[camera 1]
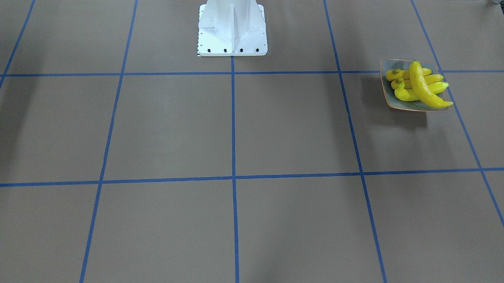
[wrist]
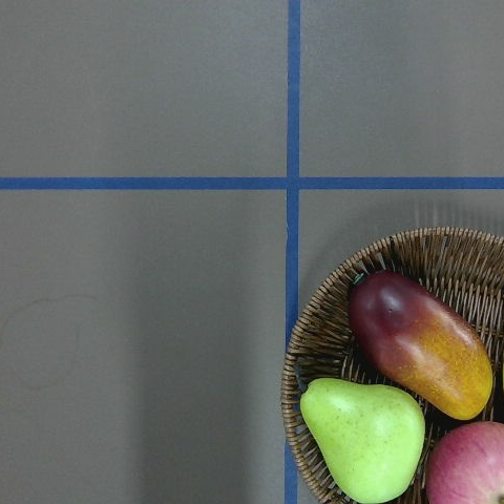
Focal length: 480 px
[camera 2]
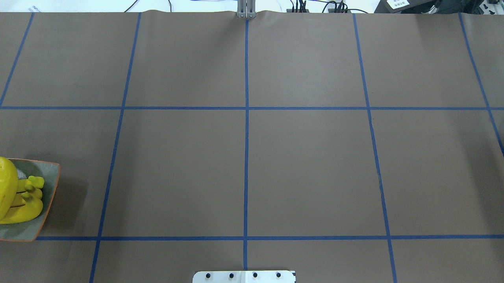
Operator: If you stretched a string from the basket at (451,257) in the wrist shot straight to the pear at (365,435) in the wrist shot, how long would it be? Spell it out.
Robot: One hundred forty-two millimetres
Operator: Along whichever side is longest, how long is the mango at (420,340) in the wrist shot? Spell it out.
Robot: One hundred seventeen millimetres
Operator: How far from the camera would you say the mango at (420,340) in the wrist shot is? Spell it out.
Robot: Three hundred twenty-two millimetres
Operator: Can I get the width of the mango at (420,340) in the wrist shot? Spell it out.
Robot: Sixty-three millimetres
